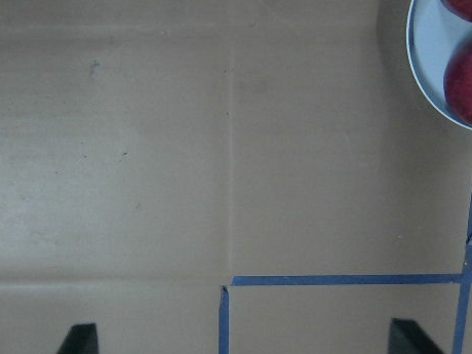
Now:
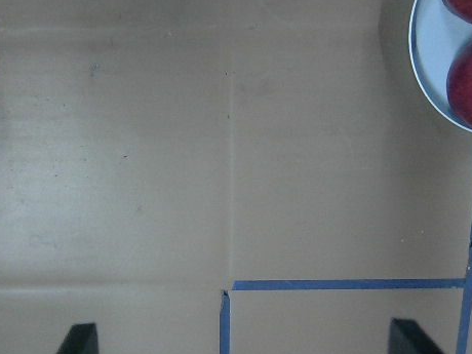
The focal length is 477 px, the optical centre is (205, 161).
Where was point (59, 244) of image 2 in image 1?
[59, 241]
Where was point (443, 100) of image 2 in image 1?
[440, 97]
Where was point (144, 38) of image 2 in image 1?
[143, 36]
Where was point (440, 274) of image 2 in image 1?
[437, 270]
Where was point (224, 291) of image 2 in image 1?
[223, 287]
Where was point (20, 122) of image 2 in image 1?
[20, 120]
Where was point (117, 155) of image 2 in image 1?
[117, 152]
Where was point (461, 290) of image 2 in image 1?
[458, 286]
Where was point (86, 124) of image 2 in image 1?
[86, 122]
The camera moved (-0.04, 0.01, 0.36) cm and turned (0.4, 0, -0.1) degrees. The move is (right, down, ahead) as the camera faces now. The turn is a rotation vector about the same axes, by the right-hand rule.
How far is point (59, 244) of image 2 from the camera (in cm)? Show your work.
Same point in image 1: (59, 241)
Lens distortion: small
Corrected for the turn = (59, 241) rotated by (-0.4, 0, 0.1) degrees = (59, 244)
Disparity in x = 59 − 59 = 0 px, too small to triangulate
Estimated depth ≈ 45.2 cm
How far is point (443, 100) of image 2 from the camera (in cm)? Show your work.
Same point in image 1: (440, 97)
Lens distortion: small
Corrected for the turn = (440, 97) rotated by (-0.4, 0, 0.1) degrees = (440, 101)
Disparity in x = 440 − 443 = -3 px, too small to triangulate
Estimated depth ≈ 40.9 cm
